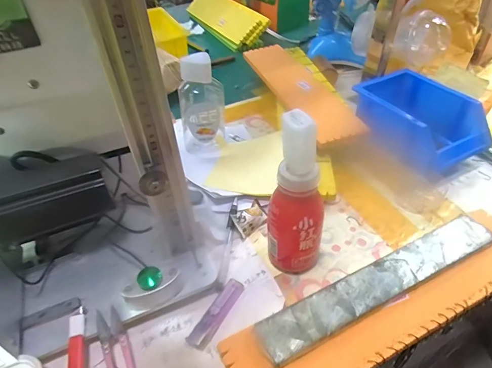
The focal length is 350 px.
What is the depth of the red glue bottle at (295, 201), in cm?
34.3
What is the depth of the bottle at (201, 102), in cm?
55.0
